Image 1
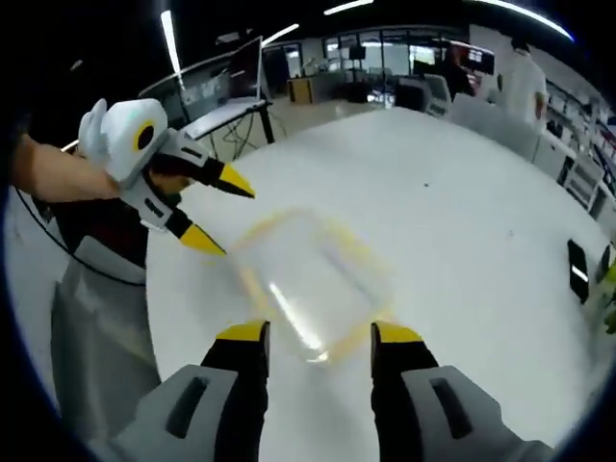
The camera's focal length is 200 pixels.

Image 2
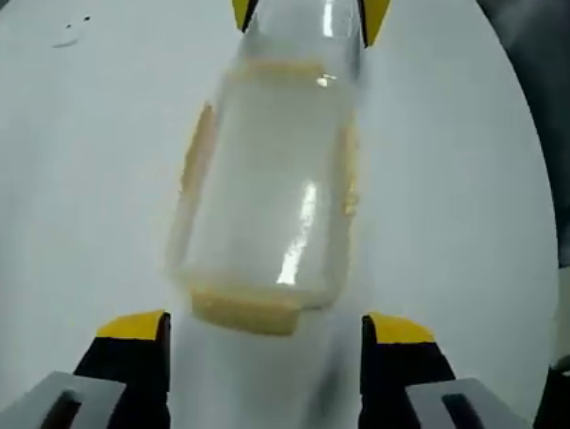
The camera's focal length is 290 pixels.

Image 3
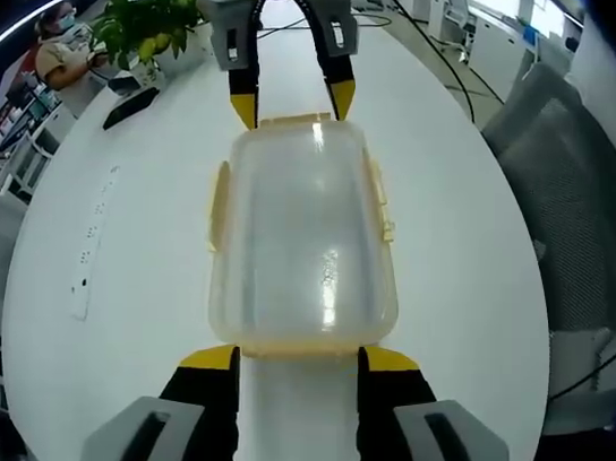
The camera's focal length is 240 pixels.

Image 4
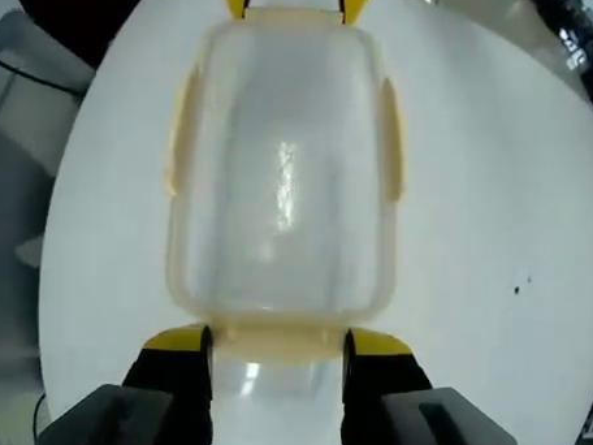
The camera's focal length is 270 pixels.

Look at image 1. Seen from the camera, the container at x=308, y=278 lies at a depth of twenty-seven centimetres.
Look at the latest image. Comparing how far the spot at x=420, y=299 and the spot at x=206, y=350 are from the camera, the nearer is the spot at x=206, y=350.
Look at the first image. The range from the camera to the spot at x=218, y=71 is three hundred twenty-eight centimetres.
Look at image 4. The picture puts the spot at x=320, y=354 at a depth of twelve centimetres.
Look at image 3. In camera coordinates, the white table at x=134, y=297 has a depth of twenty centimetres.
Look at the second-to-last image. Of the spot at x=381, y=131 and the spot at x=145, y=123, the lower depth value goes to the spot at x=381, y=131.
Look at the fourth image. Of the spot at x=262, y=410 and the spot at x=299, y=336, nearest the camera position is the spot at x=299, y=336.
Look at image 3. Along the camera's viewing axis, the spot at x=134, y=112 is forty centimetres out.
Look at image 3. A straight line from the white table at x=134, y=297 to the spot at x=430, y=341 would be thirty centimetres long.
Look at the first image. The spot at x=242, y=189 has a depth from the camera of twenty-one centimetres.
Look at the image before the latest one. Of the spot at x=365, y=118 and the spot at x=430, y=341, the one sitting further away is the spot at x=365, y=118.
